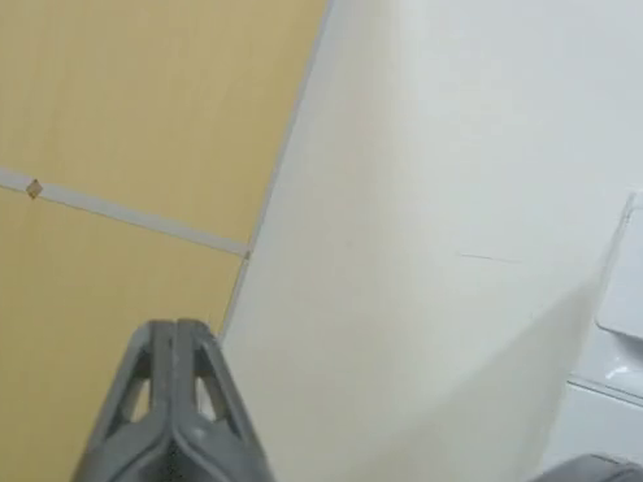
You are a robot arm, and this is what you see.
sensor-to-point column 392, row 217 distance (cm): 107
distance camera to point column 418, row 73 (cm): 110
point column 260, row 229 depth estimate (cm): 112
shallower of point column 65, row 315 and point column 224, row 63: point column 65, row 315
